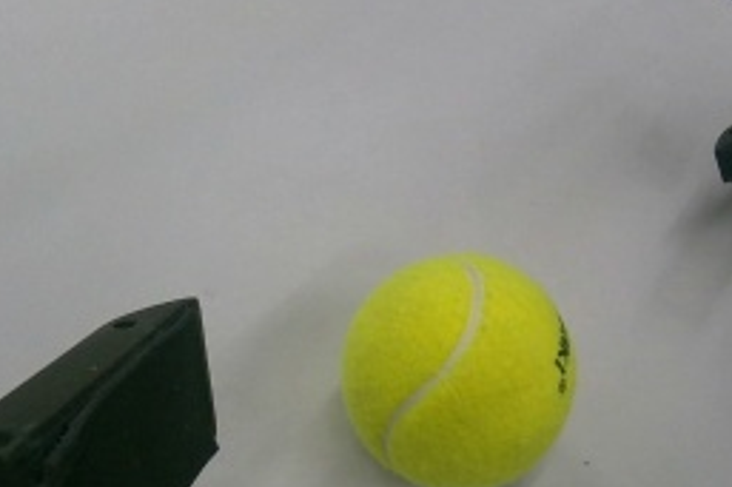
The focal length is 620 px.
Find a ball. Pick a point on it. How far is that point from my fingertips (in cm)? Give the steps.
Where the fingertips would meet: pixel (505, 321), depth: about 11.2 cm
Ball: pixel (459, 377), depth: about 14.7 cm
Ahead = object depth - fingertip depth = 14.7 - 11.2 = 3.5 cm
Right of the fingertips: about -0.8 cm
Down from the fingertips: about 1.4 cm
Total distance = sqrt(ahead^2 + right^2 + down^2) = sqrt(3.5^2 + (-0.8)^2 + 1.4^2) = 3.9 cm
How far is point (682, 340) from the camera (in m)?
0.260
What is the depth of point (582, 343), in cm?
24.2
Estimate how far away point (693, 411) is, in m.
0.243
